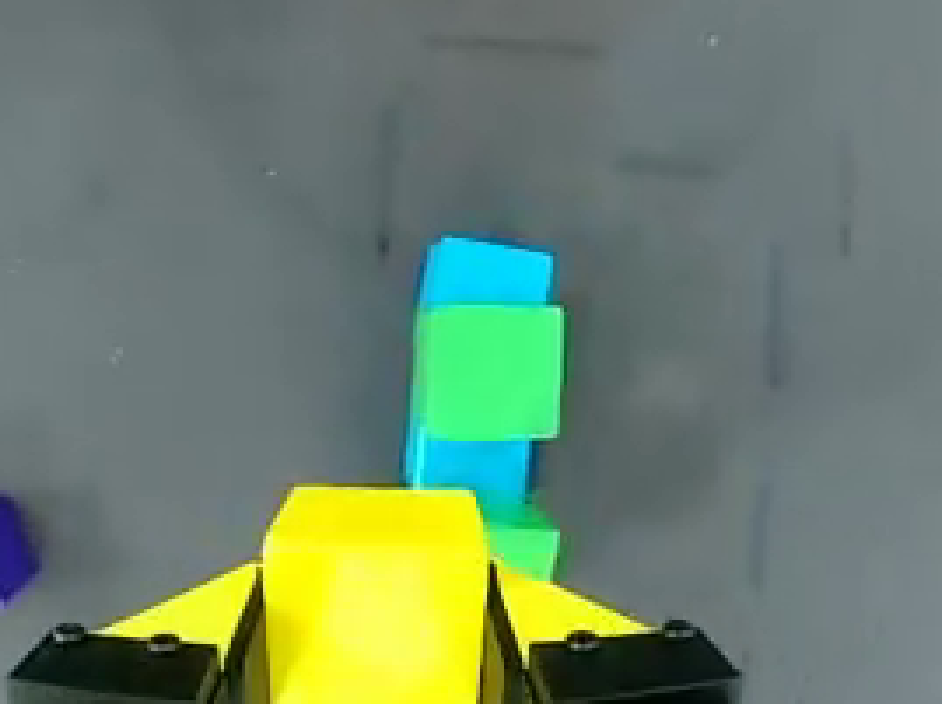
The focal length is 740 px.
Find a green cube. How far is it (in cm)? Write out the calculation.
Position in the image: (492, 362)
Edge pixels: (418, 373), (562, 373)
Size in pixels = 562 - 418 = 144 px
Real size: about 3.1 cm
Depth = focal length * real size / size in pixels = 740 * 3.1 / 144 = 15.9 cm
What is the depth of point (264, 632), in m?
0.10
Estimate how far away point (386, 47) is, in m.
0.22
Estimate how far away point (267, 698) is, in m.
0.09
